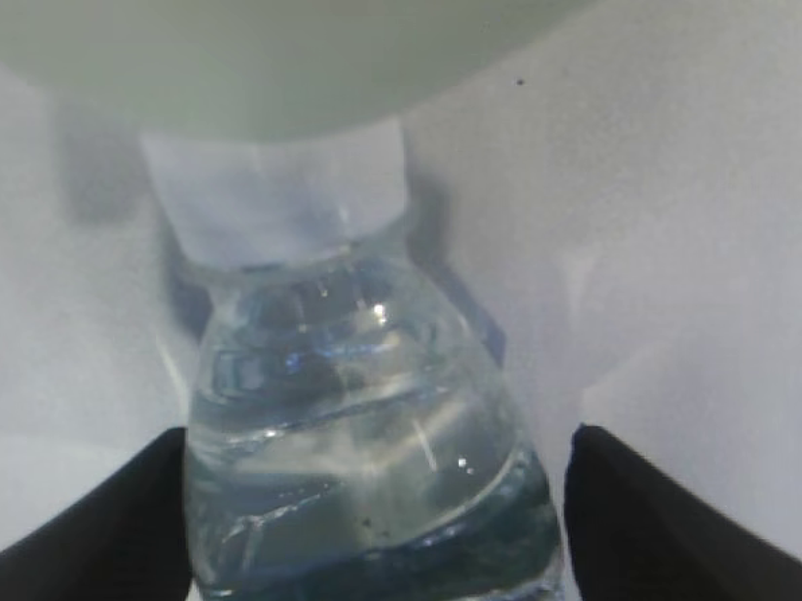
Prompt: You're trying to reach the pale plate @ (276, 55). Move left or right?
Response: Left for the pale plate @ (276, 55).

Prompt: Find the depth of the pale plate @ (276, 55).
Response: The depth is 10.7 cm.

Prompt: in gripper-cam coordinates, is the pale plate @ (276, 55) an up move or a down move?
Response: Direction: up.

